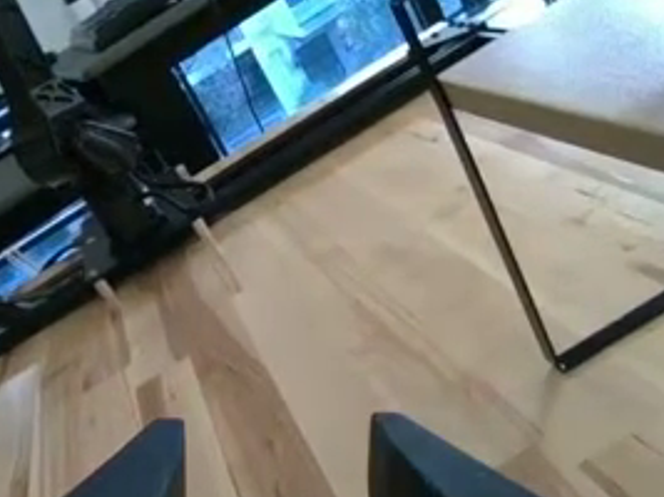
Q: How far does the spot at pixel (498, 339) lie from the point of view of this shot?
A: ~414 millimetres
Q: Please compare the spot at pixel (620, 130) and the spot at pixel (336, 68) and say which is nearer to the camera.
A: the spot at pixel (620, 130)
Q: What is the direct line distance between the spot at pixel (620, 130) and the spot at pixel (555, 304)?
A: ~214 millimetres
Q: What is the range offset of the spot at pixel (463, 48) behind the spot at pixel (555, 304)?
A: ~377 millimetres
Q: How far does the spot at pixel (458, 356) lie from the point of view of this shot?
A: ~416 millimetres
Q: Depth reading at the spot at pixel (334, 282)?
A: ~548 millimetres
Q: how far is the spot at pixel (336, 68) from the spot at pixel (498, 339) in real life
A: ~3287 millimetres
